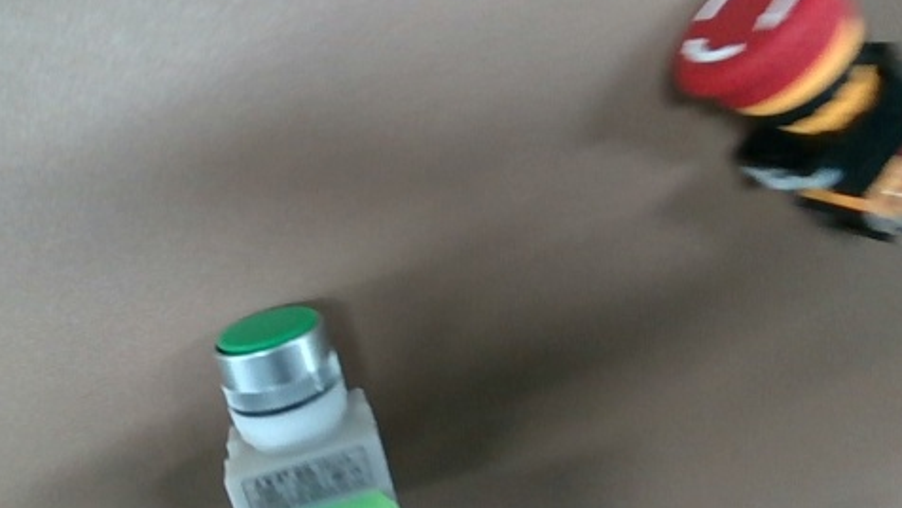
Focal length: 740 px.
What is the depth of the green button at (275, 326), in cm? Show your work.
Actual size ≈ 2.4 cm
Endpoints: (218, 346), (317, 313)
Apparent size = √((317 - 218)² + (346 - 313)²) = 104 px
Depth = focal length × actual size / apparent size = 740 × 2.4 / 104 = 17.1 cm
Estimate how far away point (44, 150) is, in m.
0.17
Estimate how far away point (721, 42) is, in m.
0.17
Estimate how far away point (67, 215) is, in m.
0.17
